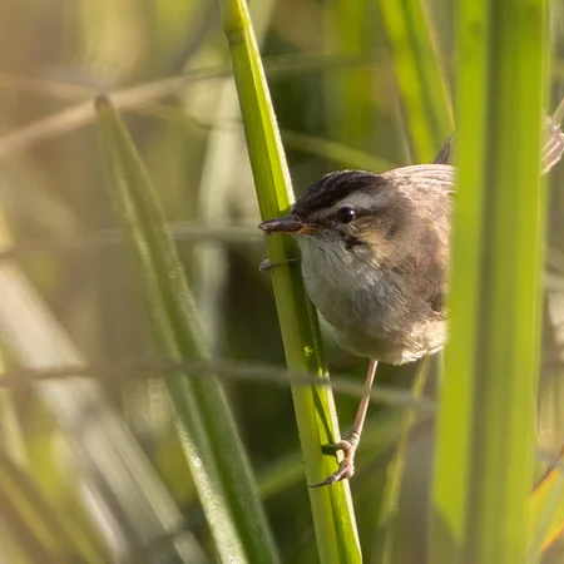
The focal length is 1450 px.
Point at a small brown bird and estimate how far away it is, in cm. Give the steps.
Location: (381, 262)
Endpoints: (313, 485), (449, 139)
Apparent size = sqrt((449 - 313)^2 + (485 - 139)^2) = 372 px
Physical size ≈ 9.3 cm
Depth = focal length * physical size / apparent size = 1450 * 9.3 / 372 = 36.3 cm
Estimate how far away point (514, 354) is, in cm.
25.3
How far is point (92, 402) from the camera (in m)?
0.35
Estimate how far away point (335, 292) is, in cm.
34.8
